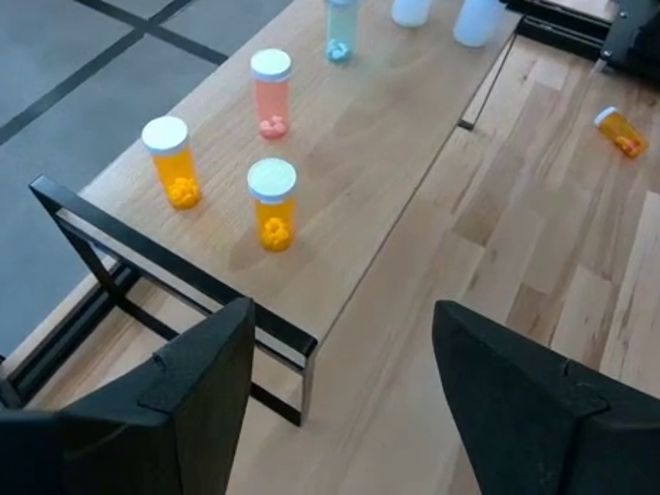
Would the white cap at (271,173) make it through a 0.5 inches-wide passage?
no

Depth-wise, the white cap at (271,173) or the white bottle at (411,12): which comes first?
the white cap

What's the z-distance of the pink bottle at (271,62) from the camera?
~11.9 inches

